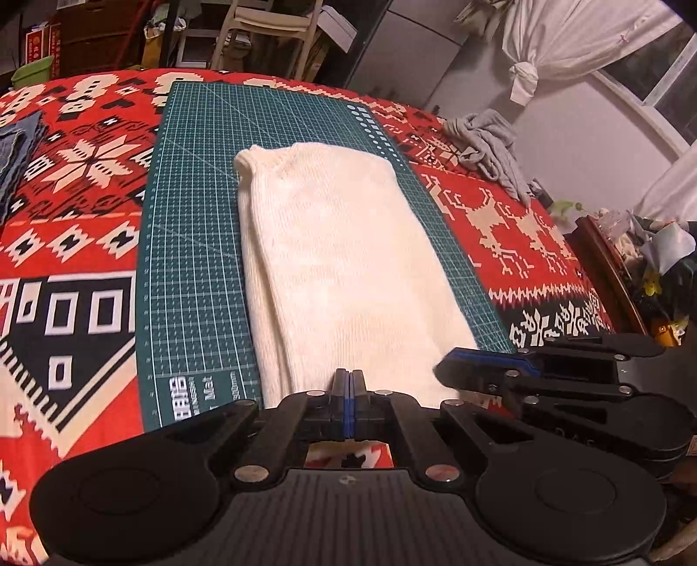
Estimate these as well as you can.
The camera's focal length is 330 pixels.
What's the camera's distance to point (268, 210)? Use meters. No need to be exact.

0.19 m

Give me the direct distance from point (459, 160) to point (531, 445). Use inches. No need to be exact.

20 in

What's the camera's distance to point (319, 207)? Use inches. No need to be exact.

8 in

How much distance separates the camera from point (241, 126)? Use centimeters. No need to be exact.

30 cm

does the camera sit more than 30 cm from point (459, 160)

Yes

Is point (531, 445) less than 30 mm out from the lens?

No

